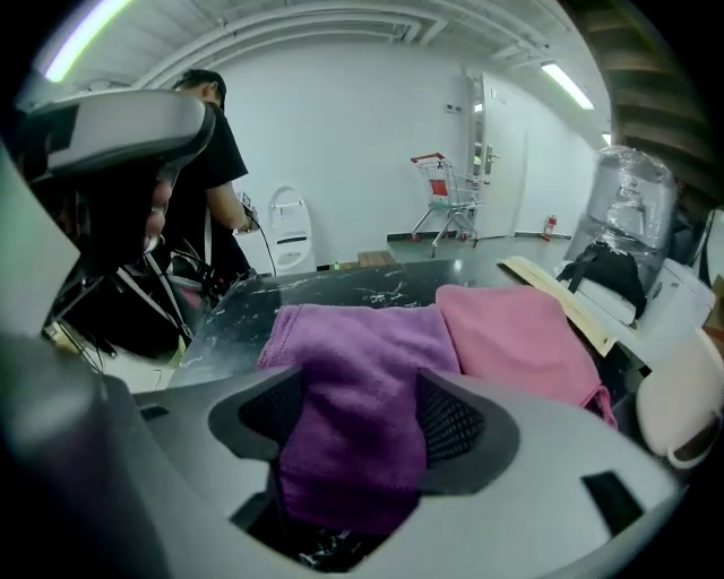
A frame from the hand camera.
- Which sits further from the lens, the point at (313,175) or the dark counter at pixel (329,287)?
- the point at (313,175)
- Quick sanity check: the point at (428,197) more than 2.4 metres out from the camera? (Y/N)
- N
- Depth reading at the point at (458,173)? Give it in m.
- about 1.54 metres
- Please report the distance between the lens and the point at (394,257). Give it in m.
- about 1.71 metres
